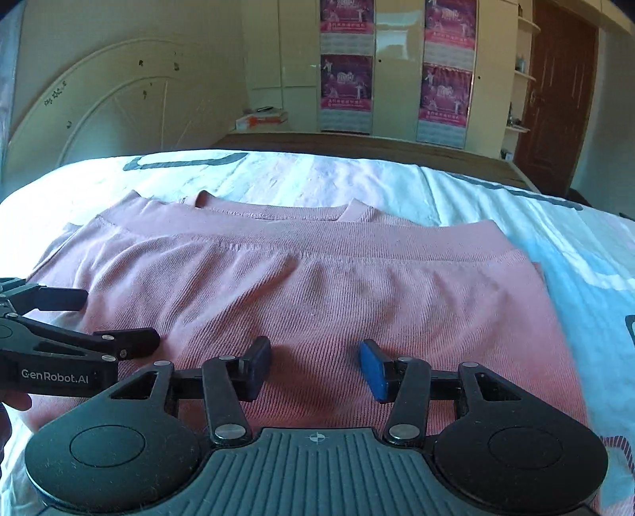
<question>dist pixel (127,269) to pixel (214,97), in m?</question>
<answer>1.838m</answer>
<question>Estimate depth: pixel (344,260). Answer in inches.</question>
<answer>8.9in</answer>
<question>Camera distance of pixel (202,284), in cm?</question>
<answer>20.2cm</answer>
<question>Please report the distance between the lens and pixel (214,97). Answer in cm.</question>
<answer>157.0cm</answer>
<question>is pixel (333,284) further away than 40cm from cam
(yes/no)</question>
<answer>no</answer>
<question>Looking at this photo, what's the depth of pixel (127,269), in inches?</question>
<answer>8.1in</answer>
